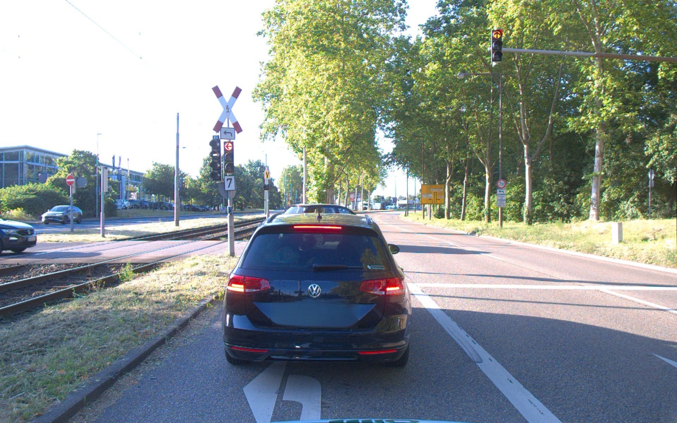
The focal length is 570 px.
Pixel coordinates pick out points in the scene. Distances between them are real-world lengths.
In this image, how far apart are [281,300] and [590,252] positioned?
18.7 meters

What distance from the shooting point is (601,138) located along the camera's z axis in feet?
103

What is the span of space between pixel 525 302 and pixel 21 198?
60.8m

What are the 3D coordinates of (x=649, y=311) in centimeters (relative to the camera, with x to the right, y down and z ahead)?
(482, 155, 899)

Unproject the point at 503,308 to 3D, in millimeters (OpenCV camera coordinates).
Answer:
(2548, 1523, 9079)

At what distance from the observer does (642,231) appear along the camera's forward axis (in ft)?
77.5

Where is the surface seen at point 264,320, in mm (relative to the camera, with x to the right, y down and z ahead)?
(-652, 876, 4647)

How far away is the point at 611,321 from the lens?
8.05 m

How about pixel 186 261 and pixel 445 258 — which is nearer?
pixel 186 261

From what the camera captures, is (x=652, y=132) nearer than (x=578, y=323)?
No

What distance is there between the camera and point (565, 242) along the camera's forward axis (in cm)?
2363

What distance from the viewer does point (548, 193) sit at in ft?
171

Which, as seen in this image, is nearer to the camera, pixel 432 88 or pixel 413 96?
pixel 432 88

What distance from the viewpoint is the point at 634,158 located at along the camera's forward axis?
3347 cm

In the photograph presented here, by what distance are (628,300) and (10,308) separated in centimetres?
1044

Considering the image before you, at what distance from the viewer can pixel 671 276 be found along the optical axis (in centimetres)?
1390

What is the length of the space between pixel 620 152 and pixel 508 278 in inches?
1048

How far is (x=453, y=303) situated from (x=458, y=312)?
716mm

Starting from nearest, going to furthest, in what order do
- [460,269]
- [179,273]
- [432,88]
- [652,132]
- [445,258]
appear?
[179,273] → [460,269] → [445,258] → [652,132] → [432,88]

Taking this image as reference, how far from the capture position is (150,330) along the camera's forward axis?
648cm

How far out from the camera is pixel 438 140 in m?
77.3

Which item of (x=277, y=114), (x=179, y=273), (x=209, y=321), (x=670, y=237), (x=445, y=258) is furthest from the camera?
(x=277, y=114)

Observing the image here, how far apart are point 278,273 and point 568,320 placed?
16.6ft
